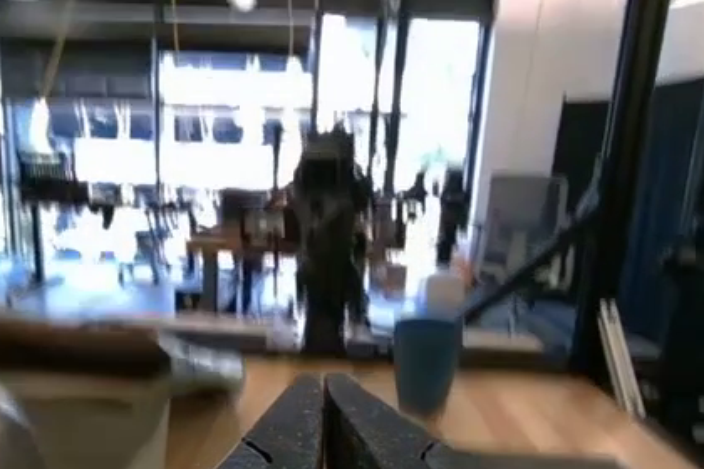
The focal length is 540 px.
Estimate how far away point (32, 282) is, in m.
4.80
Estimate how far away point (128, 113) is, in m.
4.75
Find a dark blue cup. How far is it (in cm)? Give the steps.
Pixel: (428, 337)
Endpoints: (428, 317), (428, 414)
Apparent size = 414 − 317 = 97 px
True size ≈ 11.0 cm
Distance = focal length × true size ÷ apparent size = 540 × 11.0 ÷ 97 = 61.2 cm
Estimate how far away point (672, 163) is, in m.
3.23
